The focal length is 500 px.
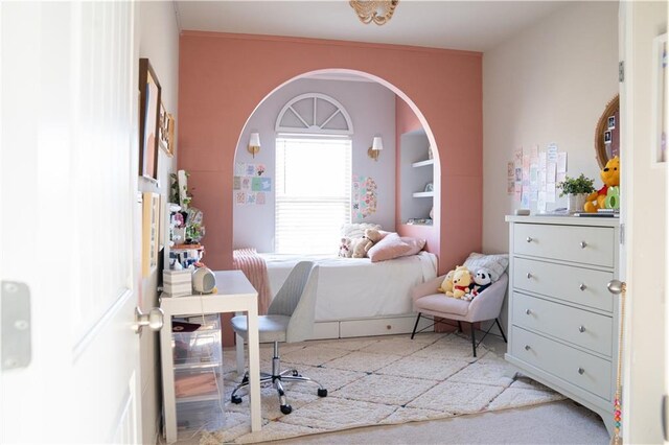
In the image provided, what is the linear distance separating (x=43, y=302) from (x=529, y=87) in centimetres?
427

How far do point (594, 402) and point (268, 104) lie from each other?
4.39 metres

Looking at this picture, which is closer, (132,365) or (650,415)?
(132,365)

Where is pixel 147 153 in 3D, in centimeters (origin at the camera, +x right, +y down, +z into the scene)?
(-83, -31, 220)

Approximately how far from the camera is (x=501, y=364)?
3.71 m

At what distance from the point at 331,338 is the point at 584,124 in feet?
8.68

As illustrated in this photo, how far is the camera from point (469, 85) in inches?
188

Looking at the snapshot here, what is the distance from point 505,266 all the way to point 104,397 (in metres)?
3.79

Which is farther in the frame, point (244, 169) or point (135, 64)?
point (244, 169)

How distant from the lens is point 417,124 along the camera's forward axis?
5.44m

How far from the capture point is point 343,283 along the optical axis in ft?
14.4

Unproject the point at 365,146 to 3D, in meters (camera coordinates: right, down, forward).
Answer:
(0.37, -0.92, 6.01)

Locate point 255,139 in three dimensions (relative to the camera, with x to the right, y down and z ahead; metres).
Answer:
(-0.88, -0.92, 5.50)

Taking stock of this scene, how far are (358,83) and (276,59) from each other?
1817mm

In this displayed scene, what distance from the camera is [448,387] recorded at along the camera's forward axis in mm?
3240

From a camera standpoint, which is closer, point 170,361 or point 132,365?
point 132,365

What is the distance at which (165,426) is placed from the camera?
252 centimetres

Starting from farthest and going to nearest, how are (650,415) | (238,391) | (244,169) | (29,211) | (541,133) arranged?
(244,169)
(541,133)
(238,391)
(650,415)
(29,211)

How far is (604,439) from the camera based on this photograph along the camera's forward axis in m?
2.52

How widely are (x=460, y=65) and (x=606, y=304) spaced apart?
296 centimetres

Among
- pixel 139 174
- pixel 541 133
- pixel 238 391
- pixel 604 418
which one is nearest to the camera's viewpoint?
pixel 139 174

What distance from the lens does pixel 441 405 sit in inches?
115

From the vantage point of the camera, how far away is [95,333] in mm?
739
